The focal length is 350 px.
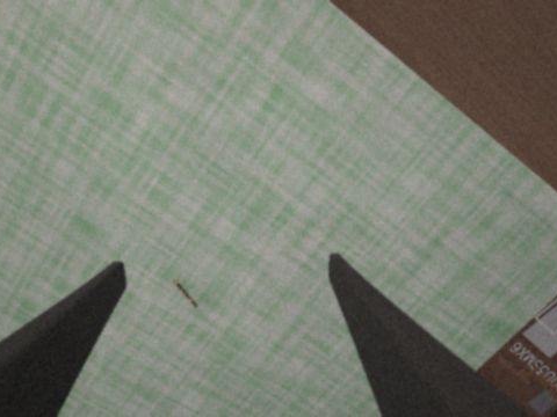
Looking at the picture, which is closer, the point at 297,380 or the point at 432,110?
the point at 432,110

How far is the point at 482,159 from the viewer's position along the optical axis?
240mm

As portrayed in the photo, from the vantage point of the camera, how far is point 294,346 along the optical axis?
0.890 ft

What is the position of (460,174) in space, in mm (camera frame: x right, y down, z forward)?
(118, -22, 242)

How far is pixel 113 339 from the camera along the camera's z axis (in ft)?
0.854

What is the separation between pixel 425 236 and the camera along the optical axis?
25.2 centimetres

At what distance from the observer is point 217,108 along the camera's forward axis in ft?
0.720

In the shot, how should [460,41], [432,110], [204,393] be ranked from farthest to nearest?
[460,41] → [204,393] → [432,110]

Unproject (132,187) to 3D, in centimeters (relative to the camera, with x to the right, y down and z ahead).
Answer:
(-9.7, -1.4, 22.9)

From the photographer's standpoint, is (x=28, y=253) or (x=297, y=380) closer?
(x=28, y=253)

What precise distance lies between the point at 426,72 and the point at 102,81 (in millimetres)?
807

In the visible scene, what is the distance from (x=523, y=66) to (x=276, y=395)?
92.9 cm

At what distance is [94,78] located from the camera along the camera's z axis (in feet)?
0.687

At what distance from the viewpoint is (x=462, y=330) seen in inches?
10.85

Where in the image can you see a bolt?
(185, 293)

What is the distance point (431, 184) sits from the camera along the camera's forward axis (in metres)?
0.242

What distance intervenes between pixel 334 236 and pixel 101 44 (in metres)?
0.191

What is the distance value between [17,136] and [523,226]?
13.43 inches
